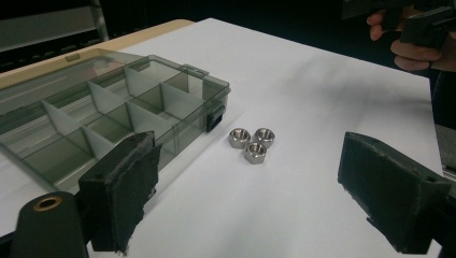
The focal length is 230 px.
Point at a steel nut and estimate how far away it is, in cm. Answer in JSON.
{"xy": [265, 137], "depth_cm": 27.0}
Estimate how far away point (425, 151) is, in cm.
29.1
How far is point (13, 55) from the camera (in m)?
1.707
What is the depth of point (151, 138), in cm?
8.8
